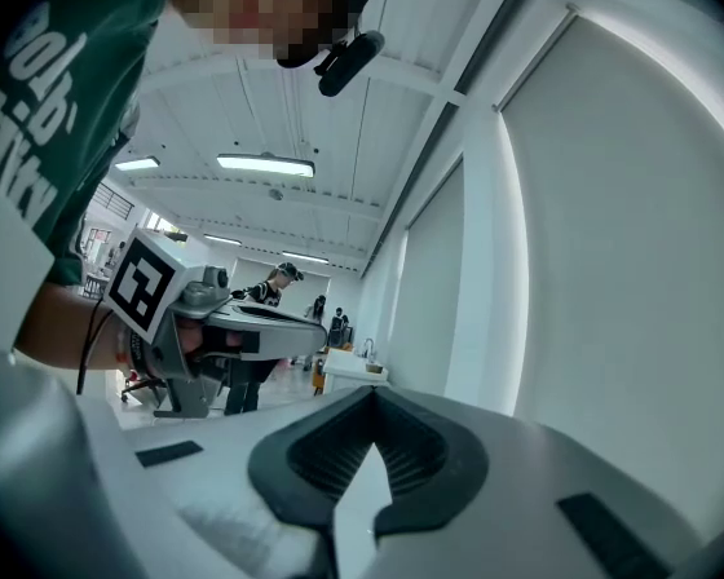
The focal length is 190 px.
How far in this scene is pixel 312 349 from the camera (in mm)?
176

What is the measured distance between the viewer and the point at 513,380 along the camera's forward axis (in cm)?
52.0

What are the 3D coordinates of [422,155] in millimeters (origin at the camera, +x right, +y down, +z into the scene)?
(548, -1267, 1573)

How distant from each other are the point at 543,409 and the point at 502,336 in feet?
0.876

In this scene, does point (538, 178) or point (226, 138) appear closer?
point (538, 178)

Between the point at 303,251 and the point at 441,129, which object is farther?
the point at 303,251

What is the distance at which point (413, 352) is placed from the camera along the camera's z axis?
1477mm

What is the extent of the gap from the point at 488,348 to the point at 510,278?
0.856 feet

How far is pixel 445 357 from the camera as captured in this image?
102.4 centimetres

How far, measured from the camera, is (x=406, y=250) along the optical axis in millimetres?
2305

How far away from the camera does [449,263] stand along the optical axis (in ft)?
3.960

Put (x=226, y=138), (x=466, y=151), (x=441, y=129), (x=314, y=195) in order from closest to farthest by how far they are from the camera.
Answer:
(x=466, y=151), (x=441, y=129), (x=226, y=138), (x=314, y=195)

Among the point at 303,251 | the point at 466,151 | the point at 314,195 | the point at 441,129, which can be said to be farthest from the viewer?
the point at 303,251

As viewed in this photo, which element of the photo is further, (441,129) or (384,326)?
(384,326)

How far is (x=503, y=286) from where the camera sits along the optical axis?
1.885 feet

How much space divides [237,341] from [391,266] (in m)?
2.264

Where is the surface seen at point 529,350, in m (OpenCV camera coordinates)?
(0.553, 0.210, 0.506)

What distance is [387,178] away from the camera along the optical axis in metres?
2.051

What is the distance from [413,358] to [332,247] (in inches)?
114.79

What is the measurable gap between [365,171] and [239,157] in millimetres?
1332

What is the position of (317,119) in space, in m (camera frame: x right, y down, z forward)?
(-0.432, -1.529, 1.427)

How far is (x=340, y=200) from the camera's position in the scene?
255.5 cm

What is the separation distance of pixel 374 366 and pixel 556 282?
127.4cm
